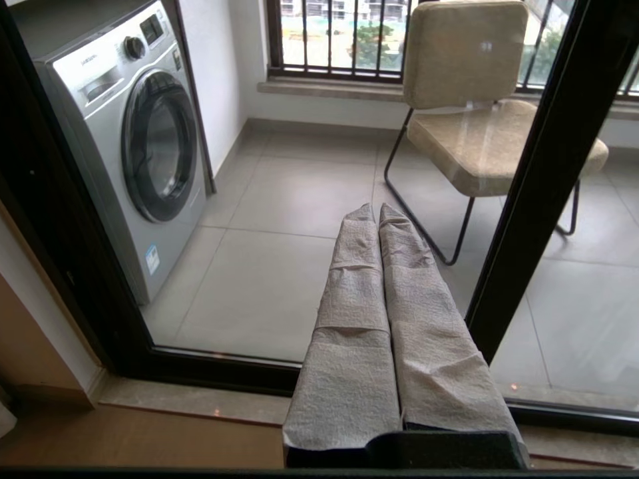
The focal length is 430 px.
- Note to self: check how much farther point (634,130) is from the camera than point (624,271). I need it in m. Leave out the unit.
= 0.48
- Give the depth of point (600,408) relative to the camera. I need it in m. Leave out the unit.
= 1.22
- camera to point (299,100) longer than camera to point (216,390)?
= Yes
